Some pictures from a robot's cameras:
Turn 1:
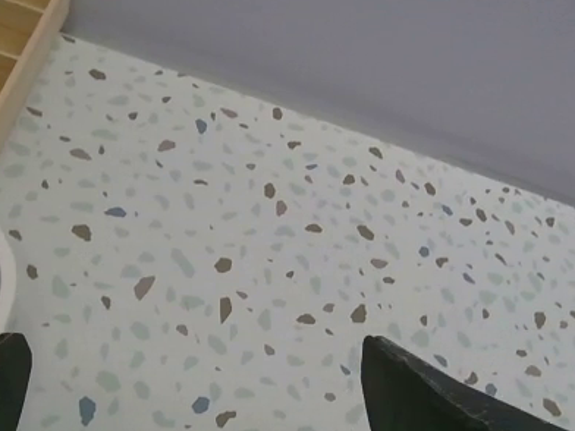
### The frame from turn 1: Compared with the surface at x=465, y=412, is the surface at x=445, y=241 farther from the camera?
yes

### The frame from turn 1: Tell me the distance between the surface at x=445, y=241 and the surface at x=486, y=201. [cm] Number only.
10.8

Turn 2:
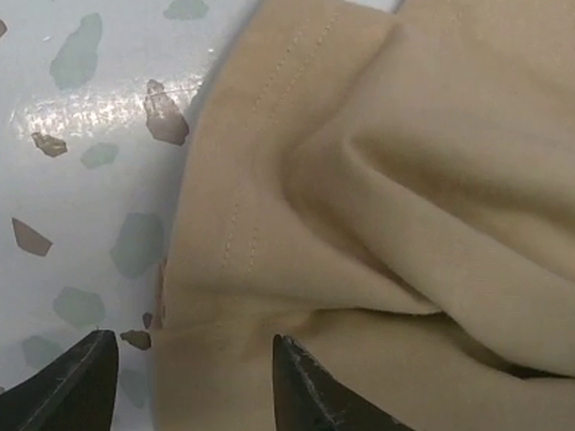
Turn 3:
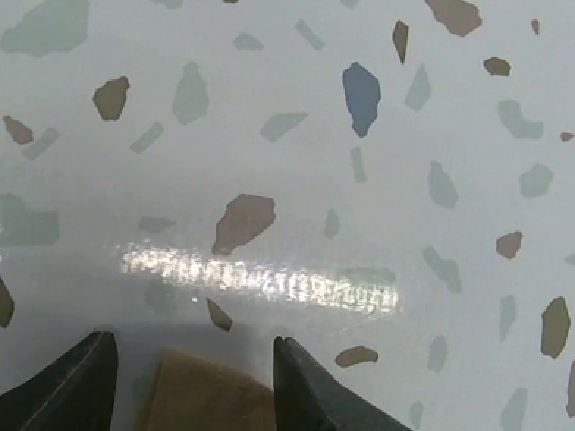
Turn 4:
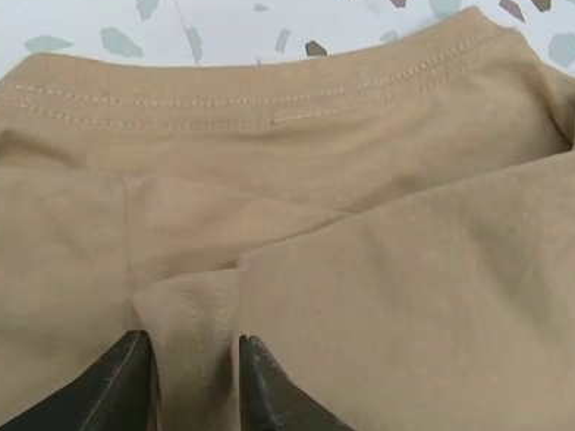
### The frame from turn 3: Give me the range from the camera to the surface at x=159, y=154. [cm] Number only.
15.4

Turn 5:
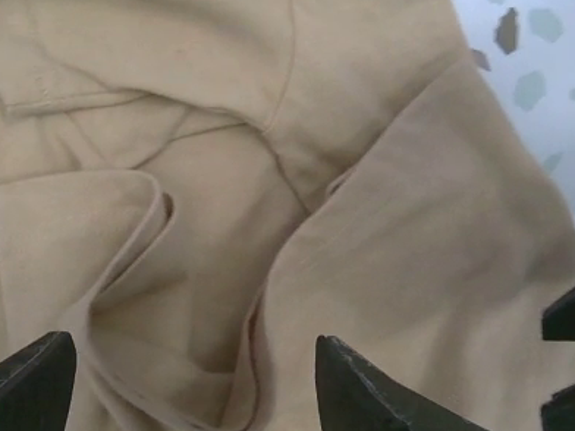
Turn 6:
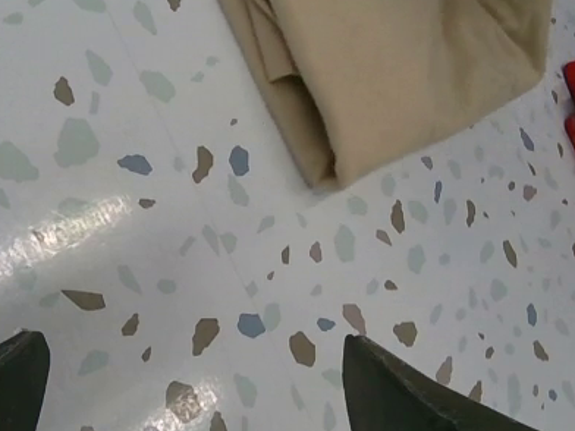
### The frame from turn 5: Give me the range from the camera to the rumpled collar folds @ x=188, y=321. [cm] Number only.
22.0

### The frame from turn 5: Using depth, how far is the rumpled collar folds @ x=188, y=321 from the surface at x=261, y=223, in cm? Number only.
4.9

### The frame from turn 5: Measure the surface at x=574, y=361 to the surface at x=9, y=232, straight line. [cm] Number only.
23.5

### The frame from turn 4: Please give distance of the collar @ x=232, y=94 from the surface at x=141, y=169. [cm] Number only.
4.2

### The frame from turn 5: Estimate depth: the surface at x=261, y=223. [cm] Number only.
23.3

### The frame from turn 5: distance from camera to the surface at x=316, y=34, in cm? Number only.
24.2

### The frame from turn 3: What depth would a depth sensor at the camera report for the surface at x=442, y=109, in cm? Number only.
18.8

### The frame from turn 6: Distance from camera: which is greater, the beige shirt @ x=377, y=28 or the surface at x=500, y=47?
surface at x=500, y=47

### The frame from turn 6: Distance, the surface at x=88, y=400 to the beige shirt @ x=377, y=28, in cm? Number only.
26.0

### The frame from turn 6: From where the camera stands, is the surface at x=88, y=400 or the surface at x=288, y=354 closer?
surface at x=88, y=400

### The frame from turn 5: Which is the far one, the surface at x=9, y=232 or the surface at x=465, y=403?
surface at x=465, y=403

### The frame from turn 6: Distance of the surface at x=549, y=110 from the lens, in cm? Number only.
50.5

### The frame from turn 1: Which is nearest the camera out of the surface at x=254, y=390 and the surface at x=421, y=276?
surface at x=254, y=390

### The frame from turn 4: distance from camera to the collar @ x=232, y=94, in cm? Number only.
19.8

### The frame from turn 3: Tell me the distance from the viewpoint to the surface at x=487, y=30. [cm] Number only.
19.6

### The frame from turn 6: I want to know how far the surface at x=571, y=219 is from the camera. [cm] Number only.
48.6

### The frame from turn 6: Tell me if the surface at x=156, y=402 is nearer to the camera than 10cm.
no

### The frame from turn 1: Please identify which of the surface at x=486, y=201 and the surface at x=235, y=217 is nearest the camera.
surface at x=235, y=217

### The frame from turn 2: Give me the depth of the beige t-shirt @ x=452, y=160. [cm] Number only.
18.7

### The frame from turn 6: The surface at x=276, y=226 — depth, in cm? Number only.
29.3

